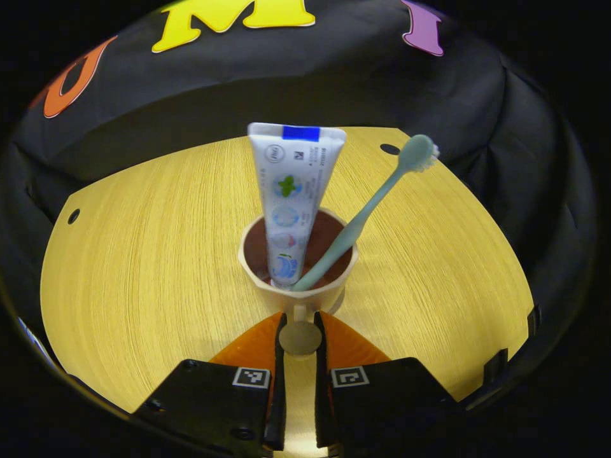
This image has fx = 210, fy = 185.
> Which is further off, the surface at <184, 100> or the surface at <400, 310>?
the surface at <184, 100>
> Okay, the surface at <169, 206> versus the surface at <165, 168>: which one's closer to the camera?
the surface at <169, 206>
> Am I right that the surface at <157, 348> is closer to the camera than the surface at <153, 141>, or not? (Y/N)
Y
